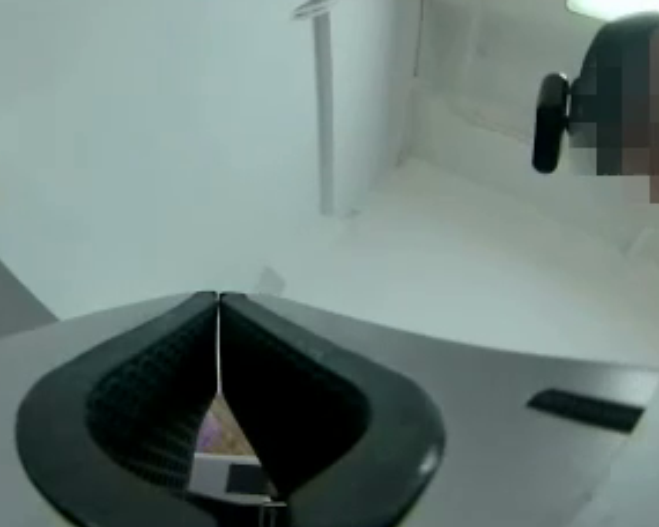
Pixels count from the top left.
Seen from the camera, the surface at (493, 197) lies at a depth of 2.6 meters.
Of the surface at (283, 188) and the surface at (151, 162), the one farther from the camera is the surface at (283, 188).
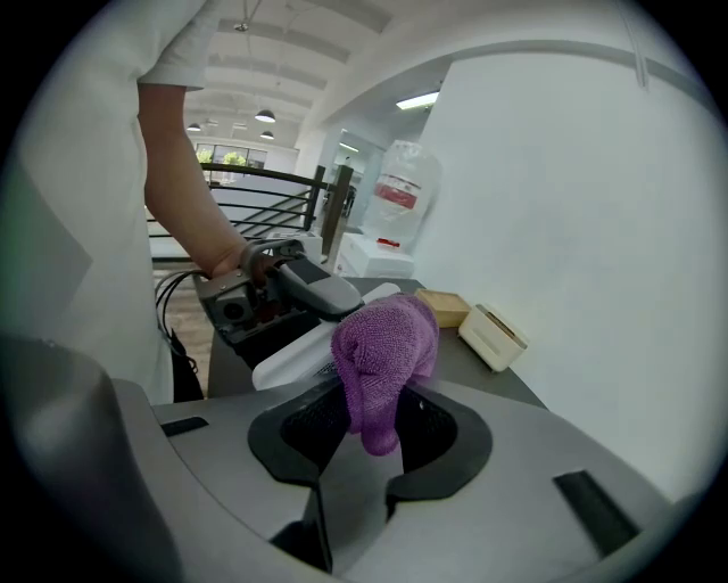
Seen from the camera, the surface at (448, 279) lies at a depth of 0.7 meters.
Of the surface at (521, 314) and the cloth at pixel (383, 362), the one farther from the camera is the surface at (521, 314).
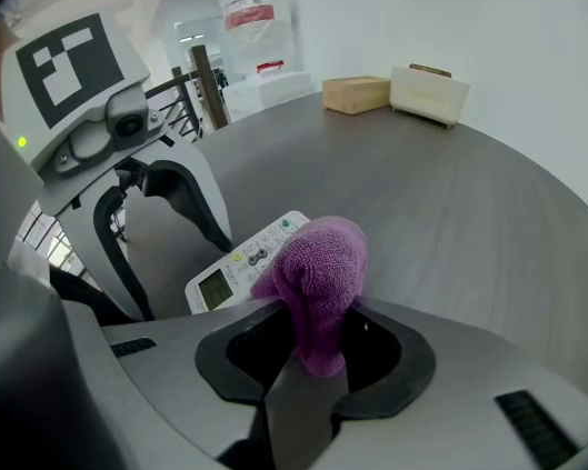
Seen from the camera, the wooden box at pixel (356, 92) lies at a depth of 0.3 meters.
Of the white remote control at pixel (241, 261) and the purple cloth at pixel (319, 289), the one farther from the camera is the white remote control.
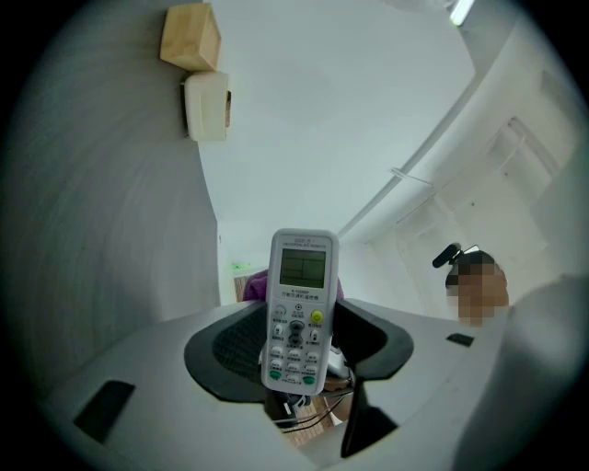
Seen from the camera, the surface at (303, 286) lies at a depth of 0.1 meters.
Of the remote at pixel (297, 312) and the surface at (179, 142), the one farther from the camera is the surface at (179, 142).
